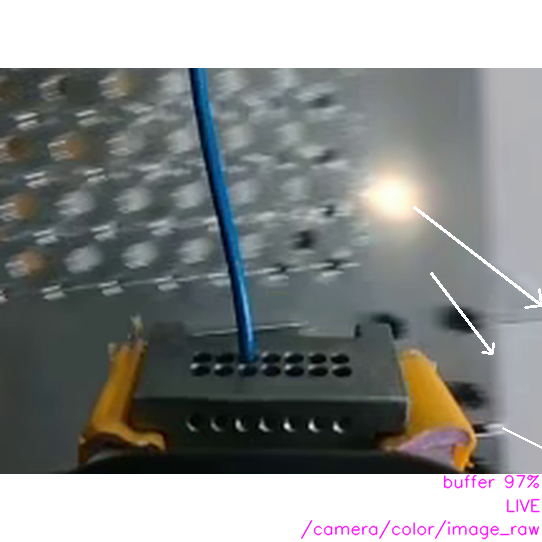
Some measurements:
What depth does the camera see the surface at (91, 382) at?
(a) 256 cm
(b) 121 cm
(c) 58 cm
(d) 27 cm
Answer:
d
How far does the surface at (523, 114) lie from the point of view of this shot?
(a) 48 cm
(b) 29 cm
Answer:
b
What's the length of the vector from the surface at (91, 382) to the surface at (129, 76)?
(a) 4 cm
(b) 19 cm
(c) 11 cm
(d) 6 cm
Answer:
c
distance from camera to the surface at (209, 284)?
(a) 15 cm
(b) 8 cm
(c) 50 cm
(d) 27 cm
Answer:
d
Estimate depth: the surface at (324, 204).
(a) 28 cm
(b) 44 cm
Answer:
a
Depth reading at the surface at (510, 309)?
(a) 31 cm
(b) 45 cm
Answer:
a
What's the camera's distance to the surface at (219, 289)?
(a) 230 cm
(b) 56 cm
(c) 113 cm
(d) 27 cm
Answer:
d
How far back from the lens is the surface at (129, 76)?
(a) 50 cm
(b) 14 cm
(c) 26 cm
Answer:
c
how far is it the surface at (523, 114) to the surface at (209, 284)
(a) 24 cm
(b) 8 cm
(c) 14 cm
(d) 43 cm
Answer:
c
